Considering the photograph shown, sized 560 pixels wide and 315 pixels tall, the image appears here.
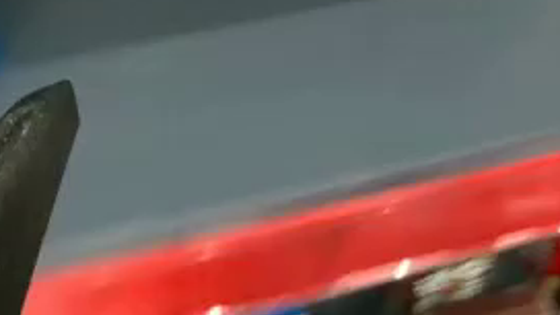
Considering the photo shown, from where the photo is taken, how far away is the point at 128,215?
0.904 ft

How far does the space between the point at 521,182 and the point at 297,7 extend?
0.499 ft

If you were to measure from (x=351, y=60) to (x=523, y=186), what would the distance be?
101 mm

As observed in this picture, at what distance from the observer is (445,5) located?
1.207 feet

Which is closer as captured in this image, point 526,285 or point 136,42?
point 136,42

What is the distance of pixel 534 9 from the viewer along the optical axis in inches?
14.30

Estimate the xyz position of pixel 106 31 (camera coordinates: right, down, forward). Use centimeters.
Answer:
(-9.3, -6.7, 36.0)

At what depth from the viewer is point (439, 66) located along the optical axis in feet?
1.088

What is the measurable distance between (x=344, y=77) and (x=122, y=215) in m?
0.125

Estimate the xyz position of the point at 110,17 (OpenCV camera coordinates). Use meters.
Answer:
(-0.093, -0.076, 0.369)

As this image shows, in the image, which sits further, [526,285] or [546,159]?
[526,285]

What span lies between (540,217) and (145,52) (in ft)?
0.687

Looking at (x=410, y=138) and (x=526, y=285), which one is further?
(x=526, y=285)

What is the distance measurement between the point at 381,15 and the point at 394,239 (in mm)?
128

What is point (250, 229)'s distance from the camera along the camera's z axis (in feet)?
0.937

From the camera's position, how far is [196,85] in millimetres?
327

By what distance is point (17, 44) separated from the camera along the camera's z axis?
0.360 metres

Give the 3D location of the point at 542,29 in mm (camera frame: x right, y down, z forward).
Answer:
(136, -66, 350)

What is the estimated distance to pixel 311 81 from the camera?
1.070ft

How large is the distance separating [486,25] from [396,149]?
0.350ft

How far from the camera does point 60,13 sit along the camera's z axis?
37.5 centimetres
